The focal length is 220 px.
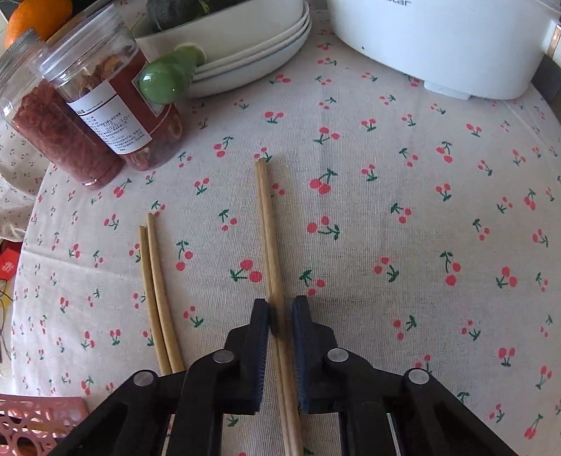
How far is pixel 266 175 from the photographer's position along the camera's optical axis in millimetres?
152

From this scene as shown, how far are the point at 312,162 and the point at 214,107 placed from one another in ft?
0.325

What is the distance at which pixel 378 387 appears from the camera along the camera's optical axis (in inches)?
2.43

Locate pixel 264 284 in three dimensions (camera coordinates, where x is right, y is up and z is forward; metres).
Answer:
(-0.009, -0.025, 0.132)

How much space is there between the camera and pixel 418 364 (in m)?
0.104

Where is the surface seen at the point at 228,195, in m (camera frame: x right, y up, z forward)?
(-0.032, 0.025, 0.155)

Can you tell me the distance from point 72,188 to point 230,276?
19.9cm

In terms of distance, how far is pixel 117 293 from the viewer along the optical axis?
14.4cm

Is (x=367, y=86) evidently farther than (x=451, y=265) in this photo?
Yes

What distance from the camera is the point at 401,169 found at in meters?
0.142

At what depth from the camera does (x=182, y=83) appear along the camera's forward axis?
12.0 centimetres

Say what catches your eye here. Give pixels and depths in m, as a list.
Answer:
- green handle [168, 77]: 0.115 m
- cherry-print tablecloth [386, 210]: 0.135 m
- white electric pot [438, 42]: 0.113 m

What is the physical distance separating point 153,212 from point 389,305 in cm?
15.5

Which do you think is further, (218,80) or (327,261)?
(218,80)

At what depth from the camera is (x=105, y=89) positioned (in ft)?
0.342

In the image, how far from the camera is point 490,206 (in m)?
0.123

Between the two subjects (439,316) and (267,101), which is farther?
(267,101)

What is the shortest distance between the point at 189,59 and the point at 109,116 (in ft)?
0.197
